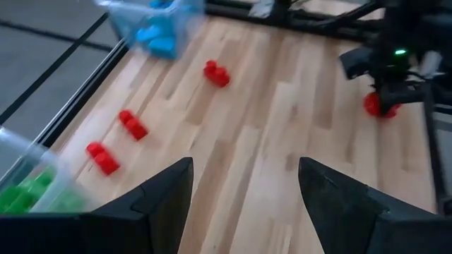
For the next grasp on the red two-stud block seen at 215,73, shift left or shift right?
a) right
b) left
b
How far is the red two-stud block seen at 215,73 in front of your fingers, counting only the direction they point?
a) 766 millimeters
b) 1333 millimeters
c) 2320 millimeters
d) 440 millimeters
d
